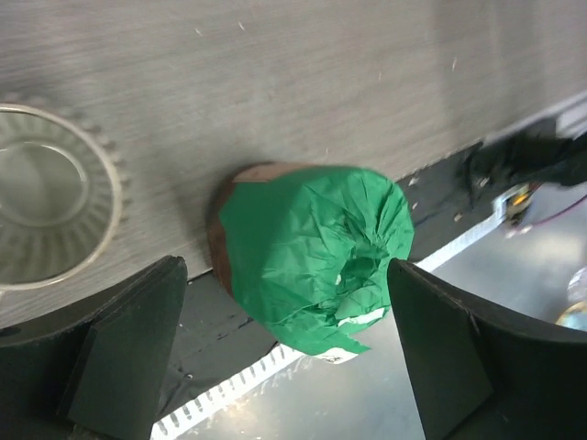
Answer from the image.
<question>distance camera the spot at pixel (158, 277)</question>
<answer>11.9 cm</answer>
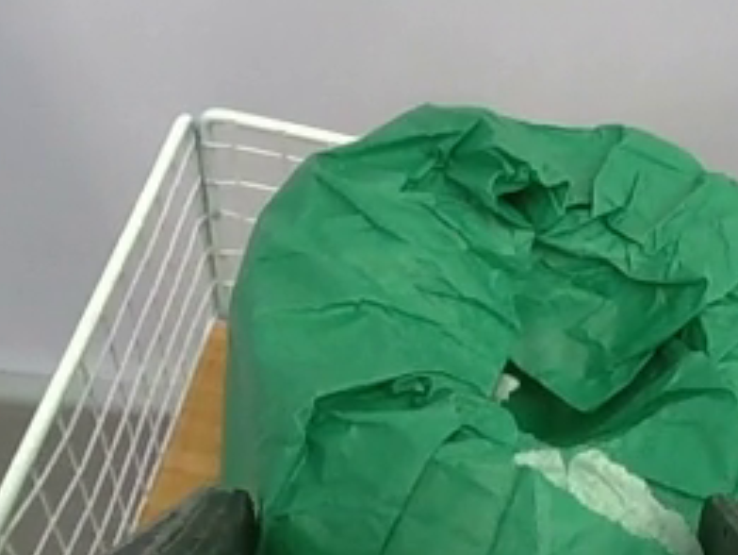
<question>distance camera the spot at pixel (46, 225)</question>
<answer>73.2 cm</answer>
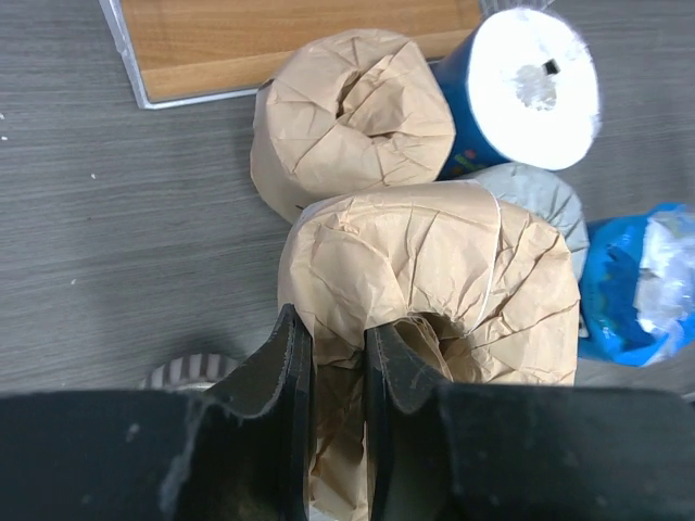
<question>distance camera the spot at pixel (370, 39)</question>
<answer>22.9 cm</answer>
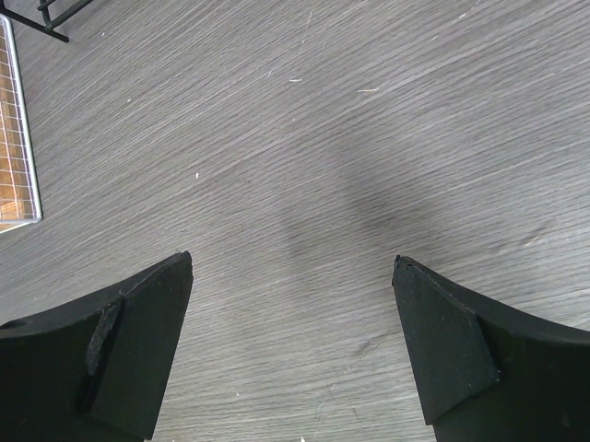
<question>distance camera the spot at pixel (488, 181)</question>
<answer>18.6 cm</answer>
